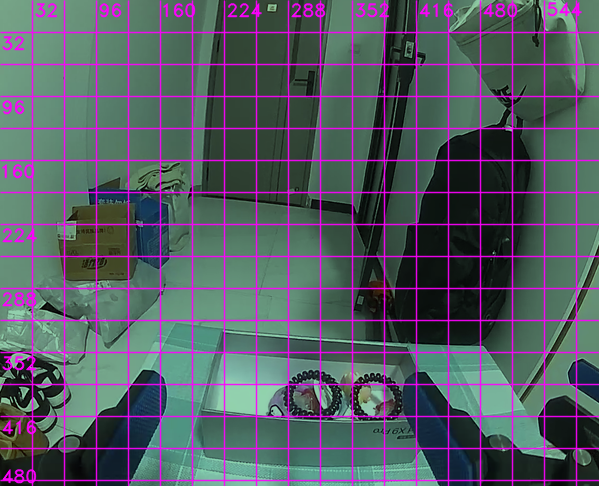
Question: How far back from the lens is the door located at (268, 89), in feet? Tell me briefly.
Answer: Looks like 7.5 ft.

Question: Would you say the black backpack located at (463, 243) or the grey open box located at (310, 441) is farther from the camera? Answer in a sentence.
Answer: The black backpack is the more distant one.

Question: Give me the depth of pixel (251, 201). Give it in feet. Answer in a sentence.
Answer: It's 8.5 ft away.

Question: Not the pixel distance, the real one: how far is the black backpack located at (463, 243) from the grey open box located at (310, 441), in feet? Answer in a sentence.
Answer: I get 1.4 ft.

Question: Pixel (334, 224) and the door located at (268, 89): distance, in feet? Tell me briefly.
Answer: Around 3.7 ft, point to point.

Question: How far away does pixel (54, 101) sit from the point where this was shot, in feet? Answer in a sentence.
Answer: That's 2.6 ft.

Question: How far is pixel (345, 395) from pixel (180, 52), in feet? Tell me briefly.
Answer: Close to 7.2 ft.

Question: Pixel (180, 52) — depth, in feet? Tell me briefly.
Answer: Estimated at 5.8 ft.

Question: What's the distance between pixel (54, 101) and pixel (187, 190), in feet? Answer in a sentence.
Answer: It comes to 2.8 ft.

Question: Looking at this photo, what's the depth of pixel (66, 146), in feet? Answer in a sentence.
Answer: The camera is 3.0 ft from pixel (66, 146).

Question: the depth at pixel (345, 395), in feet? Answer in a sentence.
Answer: I'd estimate 0.9 ft.

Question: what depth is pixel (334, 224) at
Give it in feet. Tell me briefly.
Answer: Roughly 7.5 ft.

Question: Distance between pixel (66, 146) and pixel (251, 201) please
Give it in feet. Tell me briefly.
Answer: About 5.7 ft, straight-line.

